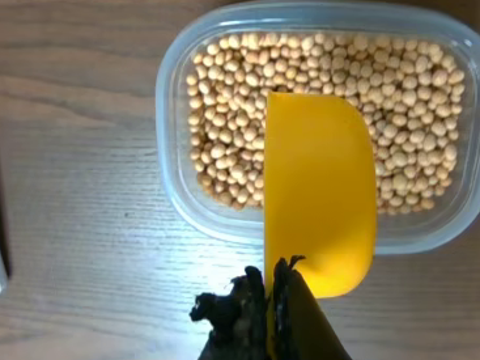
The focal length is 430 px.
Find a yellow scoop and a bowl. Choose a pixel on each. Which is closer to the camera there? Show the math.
Yellow scoop: pixel (319, 178), depth: about 11.3 cm
Bowl: pixel (415, 232), depth: about 21.6 cm
Comparison: 11.3 < 21.6
Closer to the camera: yellow scoop
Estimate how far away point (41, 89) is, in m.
0.284
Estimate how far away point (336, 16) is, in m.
0.188
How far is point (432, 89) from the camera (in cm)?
21.2
